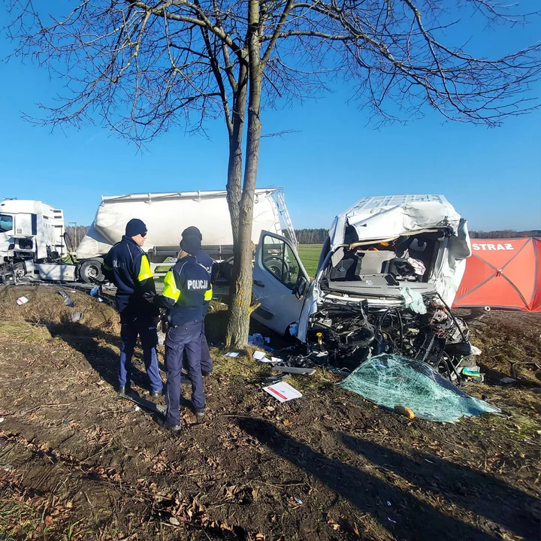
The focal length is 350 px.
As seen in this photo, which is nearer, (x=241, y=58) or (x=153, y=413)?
(x=153, y=413)

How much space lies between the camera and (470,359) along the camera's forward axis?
481cm

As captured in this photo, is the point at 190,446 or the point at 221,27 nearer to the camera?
the point at 190,446

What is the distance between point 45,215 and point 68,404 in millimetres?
12682

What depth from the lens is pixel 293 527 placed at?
2162 millimetres

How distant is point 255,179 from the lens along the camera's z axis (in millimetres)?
5102

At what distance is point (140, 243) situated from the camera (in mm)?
4121

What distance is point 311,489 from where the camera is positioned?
8.14 ft

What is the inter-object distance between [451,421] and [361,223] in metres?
2.78

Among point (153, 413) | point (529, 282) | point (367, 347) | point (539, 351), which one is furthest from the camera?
point (529, 282)

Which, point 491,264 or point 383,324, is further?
point 491,264

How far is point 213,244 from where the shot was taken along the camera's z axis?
13133mm

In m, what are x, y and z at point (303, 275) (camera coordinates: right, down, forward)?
(0.55, 0.08, 5.96)

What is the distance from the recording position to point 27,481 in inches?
96.1

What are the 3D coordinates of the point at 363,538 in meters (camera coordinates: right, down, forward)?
(0.55, 1.59, 2.09)

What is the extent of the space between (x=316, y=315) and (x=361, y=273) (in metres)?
1.29

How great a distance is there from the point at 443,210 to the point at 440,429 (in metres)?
3.39

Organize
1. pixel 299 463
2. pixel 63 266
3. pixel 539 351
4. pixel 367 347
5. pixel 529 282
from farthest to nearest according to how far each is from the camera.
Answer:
pixel 63 266 → pixel 529 282 → pixel 539 351 → pixel 367 347 → pixel 299 463

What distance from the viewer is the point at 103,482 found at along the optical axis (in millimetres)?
2443

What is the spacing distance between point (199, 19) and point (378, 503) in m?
5.99

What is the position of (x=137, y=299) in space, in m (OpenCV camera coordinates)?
(-1.47, 0.32, 3.91)

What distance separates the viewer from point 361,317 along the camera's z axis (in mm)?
5129

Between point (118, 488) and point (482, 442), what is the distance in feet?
9.85
